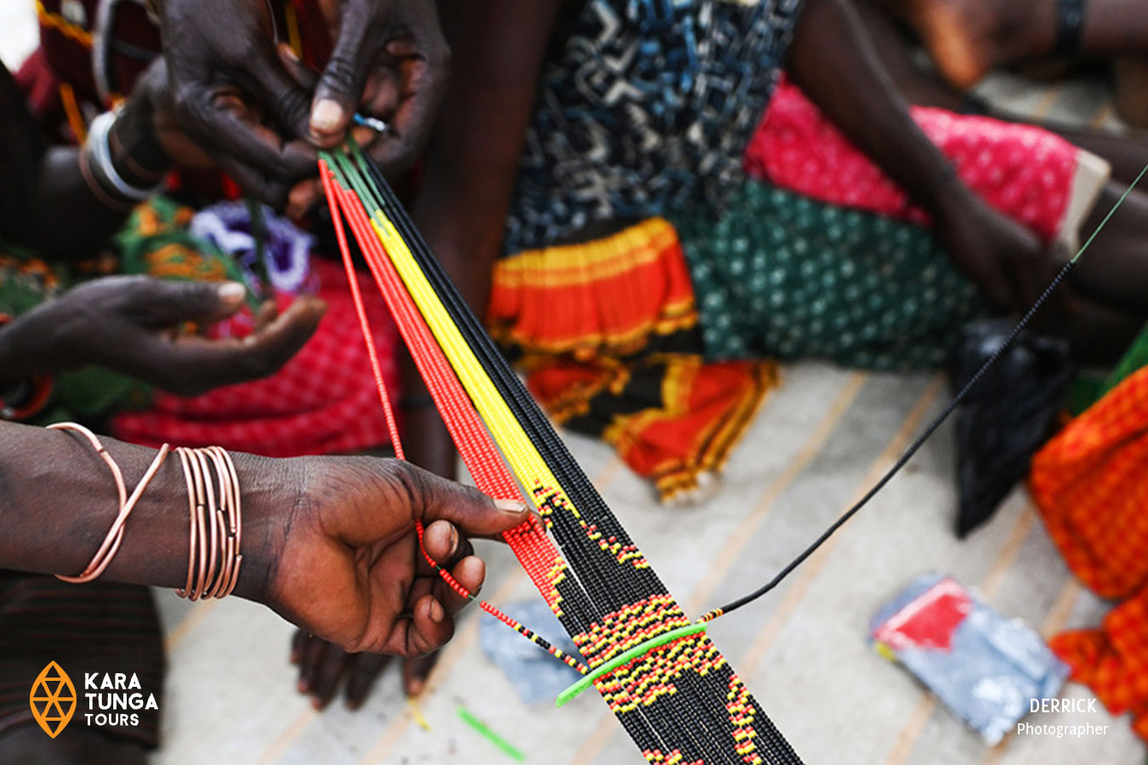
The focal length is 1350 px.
Q1. need width of the green plastic cord at (628, 660)
Use a full sentence.
A1. The width across the green plastic cord at (628, 660) works out to 0.5 cm.

Q2. What's the actual width across the copper wire bracelet at (123, 498)? Use a full sentence.
A2. The physical width of the copper wire bracelet at (123, 498) comes out to 6.2 cm.

Q3. how far between the green plastic cord at (628, 660) and the copper wire bracelet at (123, 498)
Use a full sentence.
A3. The distance of the green plastic cord at (628, 660) from the copper wire bracelet at (123, 498) is about 23.9 cm.

